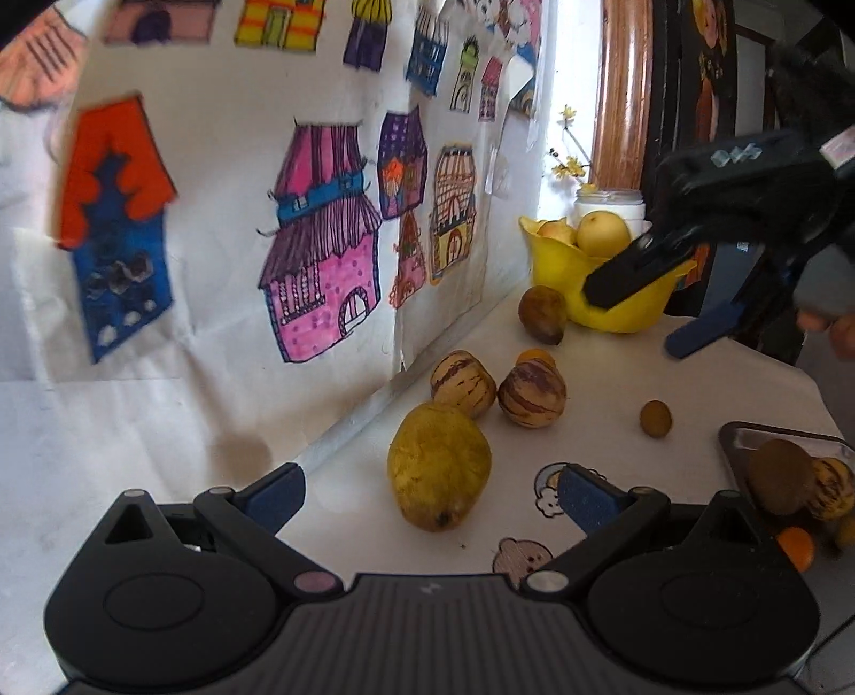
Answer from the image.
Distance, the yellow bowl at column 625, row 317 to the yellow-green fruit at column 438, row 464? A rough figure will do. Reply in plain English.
distance from the yellow bowl to the yellow-green fruit at column 438, row 464 is roughly 31 cm
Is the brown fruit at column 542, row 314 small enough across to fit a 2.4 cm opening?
No.
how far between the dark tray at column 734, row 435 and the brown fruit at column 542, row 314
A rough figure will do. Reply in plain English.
The real-world distance between the dark tray and the brown fruit at column 542, row 314 is approximately 22 cm.
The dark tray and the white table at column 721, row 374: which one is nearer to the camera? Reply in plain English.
Looking at the dark tray and the white table, what sits nearer the lens is the dark tray.
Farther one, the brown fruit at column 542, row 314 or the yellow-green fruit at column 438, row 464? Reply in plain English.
Seen from the camera, of the brown fruit at column 542, row 314 and the yellow-green fruit at column 438, row 464 the further one is the brown fruit.
